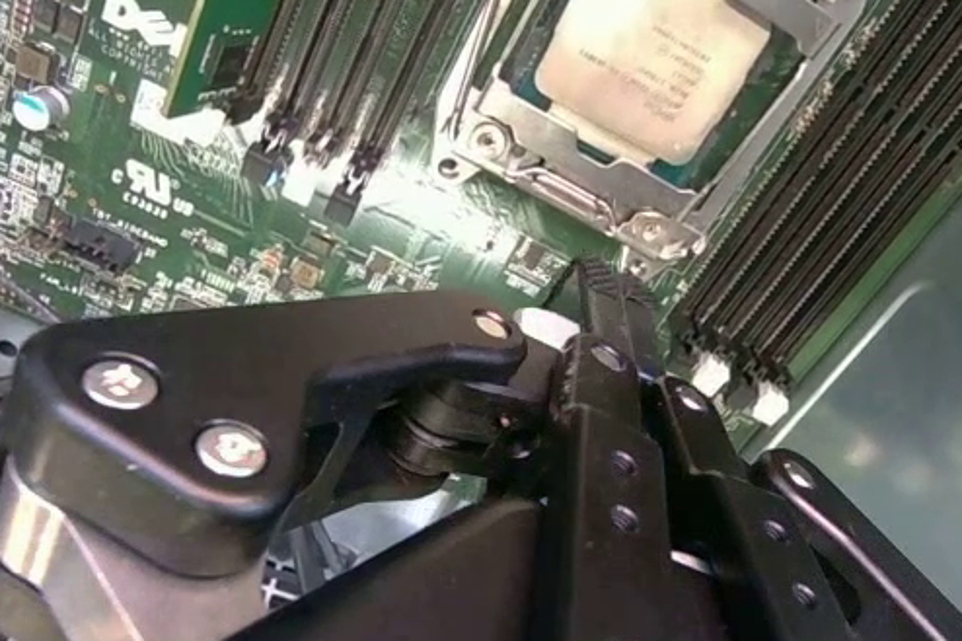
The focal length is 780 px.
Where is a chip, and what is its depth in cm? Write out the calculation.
Location: (651, 53)
Edges: (565, 10), (730, 102)
Apparent span = √((730 - 565)² + (102 - 10)²) = 189 px
Actual span ≈ 4.3 cm
Depth = focal length × actual span / apparent span = 780 × 4.3 / 189 = 17.7 cm
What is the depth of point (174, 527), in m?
0.065
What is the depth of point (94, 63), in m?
0.179
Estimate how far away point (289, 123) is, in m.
0.180
